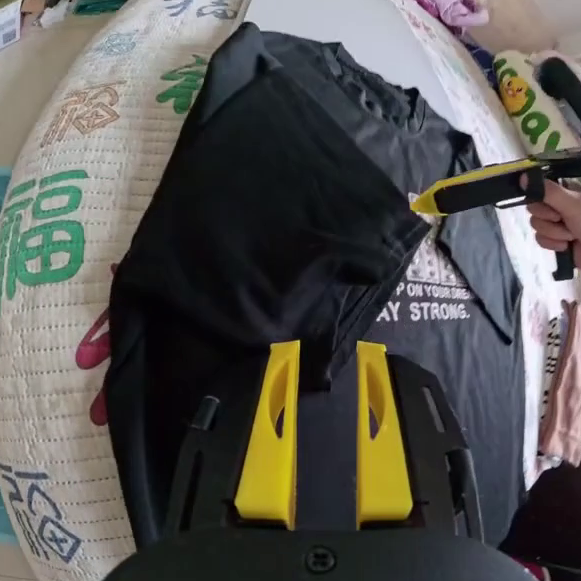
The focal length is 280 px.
For this image, is the camera closer to the point at (558, 356) or not, when compared with the point at (91, 205)?
Answer: no
the camera and the point at (80, 248) more than 10 cm apart?
Answer: yes
Give me the depth of the point at (541, 277). (in cm)
Answer: 59.9 cm
Which of the point at (346, 362) and the point at (420, 450) is the camera farther from?
Answer: the point at (346, 362)
Estimate, in the real 3D scene, the distance from the point at (541, 277) to the point at (91, 205). (in cm)
Answer: 95.4 cm
